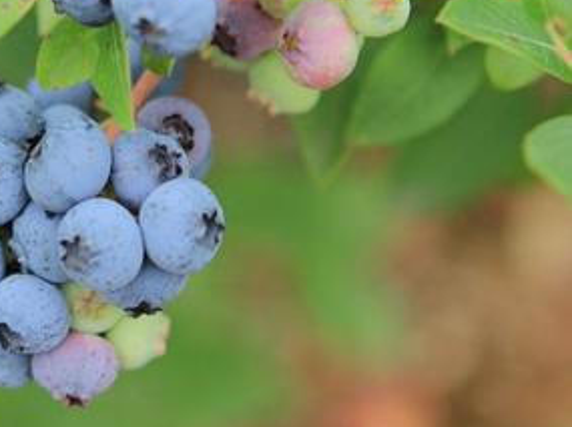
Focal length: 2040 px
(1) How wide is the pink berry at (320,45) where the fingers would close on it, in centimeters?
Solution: 1.2
